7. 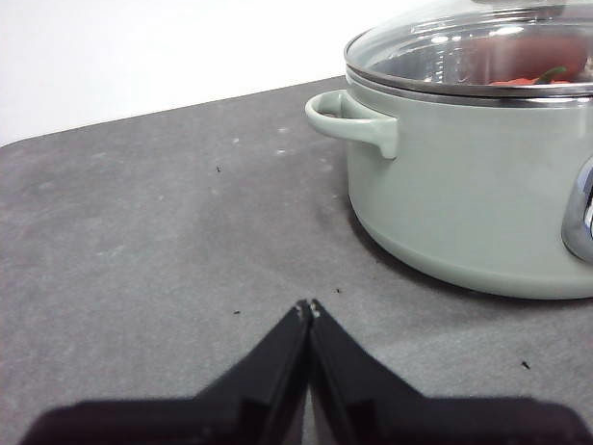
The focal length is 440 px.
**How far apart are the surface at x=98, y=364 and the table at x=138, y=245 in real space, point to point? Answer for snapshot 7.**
roughly 5.3 in

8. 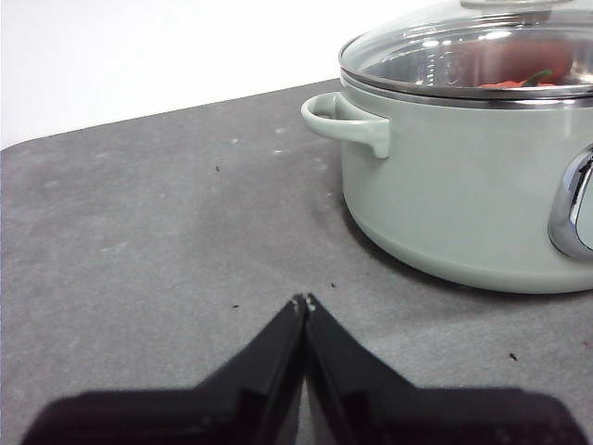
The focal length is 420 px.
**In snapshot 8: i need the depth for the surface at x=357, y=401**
roughly 2.5 in

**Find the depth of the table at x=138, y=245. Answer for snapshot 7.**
roughly 15.8 in

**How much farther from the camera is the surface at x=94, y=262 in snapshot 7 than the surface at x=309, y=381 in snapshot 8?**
10.9 in

